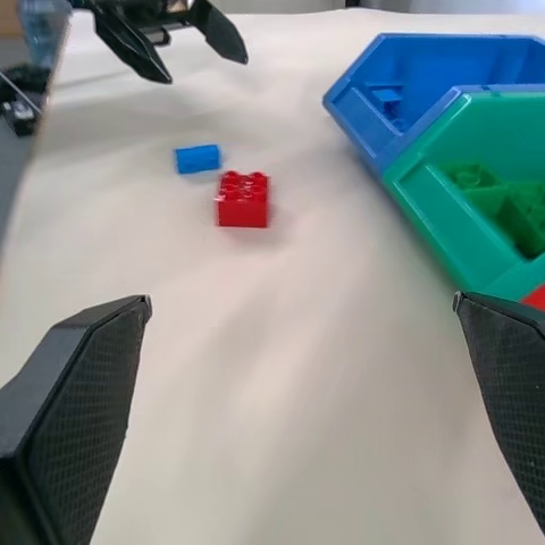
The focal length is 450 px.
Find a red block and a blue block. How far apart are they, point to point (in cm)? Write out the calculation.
Red block: at (243, 195), depth ~ 26.7 cm
Blue block: at (201, 158), depth ~ 31.1 cm
Offset across the image ~ 4.7 cm
Depth offset = 31.1 - 26.7 = 4.4 cm
Total distance = sqrt(offset across the image**2 + depth offset**2) = sqrt(4.7**2 + 4.4**2) = 6.4 cm
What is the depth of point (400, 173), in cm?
26.2
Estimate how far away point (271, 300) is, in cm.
22.9
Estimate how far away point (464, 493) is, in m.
0.16
